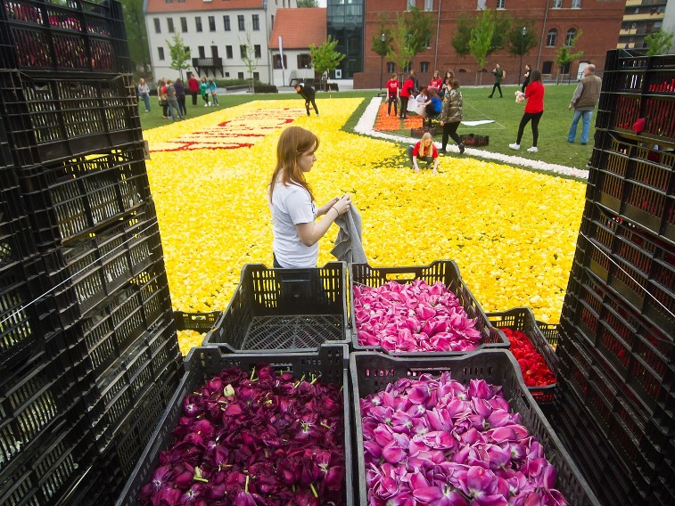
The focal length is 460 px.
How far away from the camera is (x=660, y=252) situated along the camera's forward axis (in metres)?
1.76

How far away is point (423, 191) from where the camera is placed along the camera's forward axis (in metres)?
8.82

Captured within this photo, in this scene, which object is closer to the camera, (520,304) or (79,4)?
(79,4)

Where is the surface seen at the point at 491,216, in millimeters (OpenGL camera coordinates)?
(2462, 591, -7245)

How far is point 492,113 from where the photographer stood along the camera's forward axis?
22.0m

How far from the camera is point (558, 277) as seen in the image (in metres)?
5.29

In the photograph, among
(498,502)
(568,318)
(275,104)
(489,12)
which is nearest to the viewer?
(498,502)

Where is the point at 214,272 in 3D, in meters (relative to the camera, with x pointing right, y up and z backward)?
(-1.53, -0.24, -5.72)

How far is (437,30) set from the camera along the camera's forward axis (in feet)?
169

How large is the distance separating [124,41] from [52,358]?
1.73 metres

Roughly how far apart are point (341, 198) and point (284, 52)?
62.5m

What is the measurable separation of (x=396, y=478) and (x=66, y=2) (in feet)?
8.41

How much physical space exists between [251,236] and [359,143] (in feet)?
26.1

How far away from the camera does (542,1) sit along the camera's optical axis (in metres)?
49.6

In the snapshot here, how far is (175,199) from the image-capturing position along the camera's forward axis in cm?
898

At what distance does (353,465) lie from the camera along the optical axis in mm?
2042

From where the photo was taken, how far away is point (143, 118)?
25.1 meters

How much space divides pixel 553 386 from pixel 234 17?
6859 cm

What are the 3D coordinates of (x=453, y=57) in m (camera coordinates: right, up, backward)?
(13.26, 22.37, -51.97)

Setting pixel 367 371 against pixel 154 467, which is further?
pixel 367 371

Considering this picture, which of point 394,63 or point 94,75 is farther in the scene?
point 394,63

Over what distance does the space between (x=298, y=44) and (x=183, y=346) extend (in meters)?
62.5

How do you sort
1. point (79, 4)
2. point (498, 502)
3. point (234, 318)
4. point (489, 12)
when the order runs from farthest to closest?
1. point (489, 12)
2. point (234, 318)
3. point (79, 4)
4. point (498, 502)
